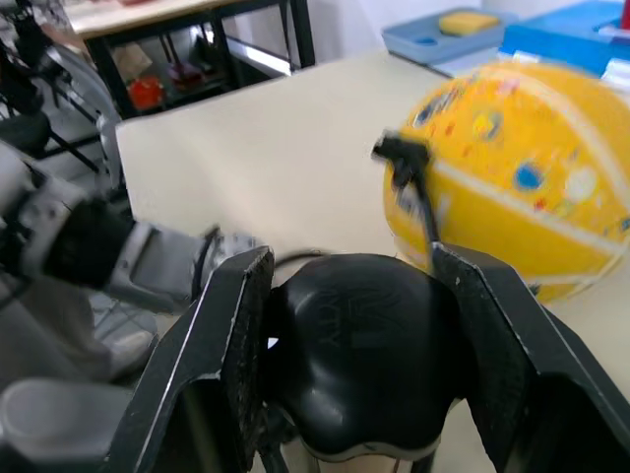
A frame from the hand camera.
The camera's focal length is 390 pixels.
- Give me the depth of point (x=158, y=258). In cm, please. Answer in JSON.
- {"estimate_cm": 26.9}
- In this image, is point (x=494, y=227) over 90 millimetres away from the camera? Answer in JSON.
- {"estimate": true}
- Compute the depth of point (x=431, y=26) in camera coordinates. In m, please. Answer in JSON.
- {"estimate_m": 0.798}
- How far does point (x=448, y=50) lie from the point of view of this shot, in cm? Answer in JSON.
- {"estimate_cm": 68.6}
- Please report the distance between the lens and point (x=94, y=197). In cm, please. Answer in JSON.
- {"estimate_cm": 26.6}
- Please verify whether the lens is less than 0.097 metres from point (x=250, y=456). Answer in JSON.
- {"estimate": true}
